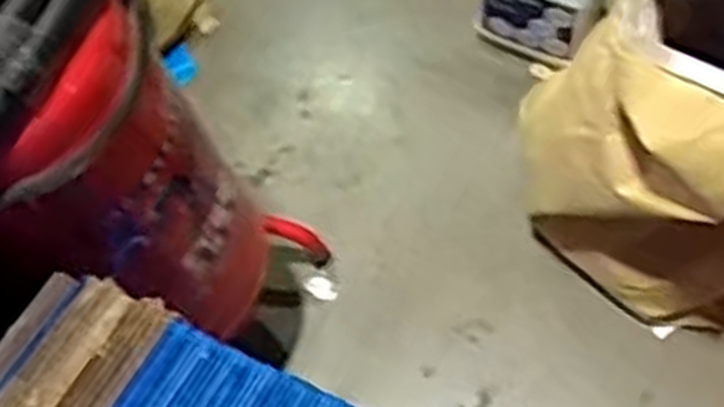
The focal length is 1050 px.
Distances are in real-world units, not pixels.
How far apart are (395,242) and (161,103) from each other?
21.14 inches

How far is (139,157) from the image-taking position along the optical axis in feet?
3.116

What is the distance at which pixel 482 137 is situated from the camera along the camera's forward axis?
1.504 m

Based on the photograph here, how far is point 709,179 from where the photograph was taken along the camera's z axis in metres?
0.997

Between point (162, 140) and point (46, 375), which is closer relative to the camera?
point (46, 375)

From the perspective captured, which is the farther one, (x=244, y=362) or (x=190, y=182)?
(x=190, y=182)

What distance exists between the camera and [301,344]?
4.619 feet

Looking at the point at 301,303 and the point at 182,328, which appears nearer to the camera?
the point at 182,328

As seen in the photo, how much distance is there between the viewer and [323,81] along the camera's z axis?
61.51 inches

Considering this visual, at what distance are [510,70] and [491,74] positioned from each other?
0.031 m

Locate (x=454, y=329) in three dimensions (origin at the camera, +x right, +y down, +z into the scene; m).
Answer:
(0.122, 0.162, 1.381)

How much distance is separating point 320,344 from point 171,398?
578 millimetres

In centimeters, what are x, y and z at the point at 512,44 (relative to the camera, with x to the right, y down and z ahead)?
(21.9, -23.1, 151.7)

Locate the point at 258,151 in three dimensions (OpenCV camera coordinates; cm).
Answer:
(-14.0, -7.5, 150.0)

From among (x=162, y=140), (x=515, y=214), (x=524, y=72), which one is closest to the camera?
(x=162, y=140)

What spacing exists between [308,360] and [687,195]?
571mm

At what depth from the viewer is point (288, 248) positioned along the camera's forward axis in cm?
142.7

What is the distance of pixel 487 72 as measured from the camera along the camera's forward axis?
1623 mm

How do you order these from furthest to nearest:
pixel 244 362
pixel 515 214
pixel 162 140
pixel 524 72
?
1. pixel 524 72
2. pixel 515 214
3. pixel 162 140
4. pixel 244 362

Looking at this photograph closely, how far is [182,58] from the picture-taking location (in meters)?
1.568

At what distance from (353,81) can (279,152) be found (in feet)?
0.501

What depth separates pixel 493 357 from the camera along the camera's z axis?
4.464 ft

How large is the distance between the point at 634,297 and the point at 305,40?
61.5 centimetres
